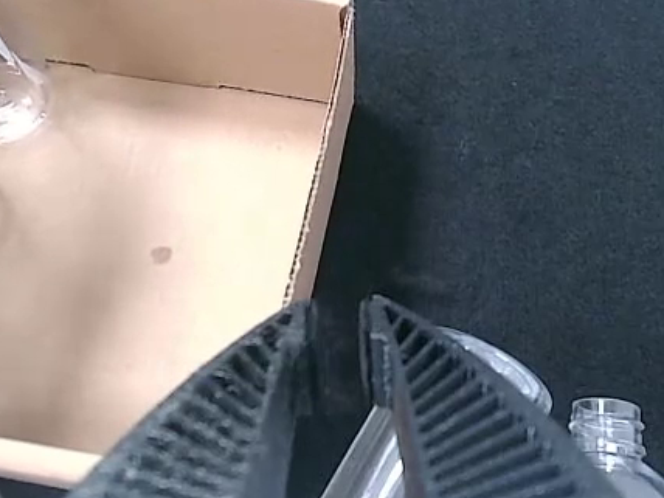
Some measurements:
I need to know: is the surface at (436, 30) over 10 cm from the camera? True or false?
True.
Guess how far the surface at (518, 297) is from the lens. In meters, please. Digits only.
0.223
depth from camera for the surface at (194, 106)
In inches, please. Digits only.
10.1
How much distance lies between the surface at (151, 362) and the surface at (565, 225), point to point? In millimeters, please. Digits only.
140
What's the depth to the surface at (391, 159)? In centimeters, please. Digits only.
24.7
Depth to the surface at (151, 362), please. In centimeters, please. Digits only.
21.9
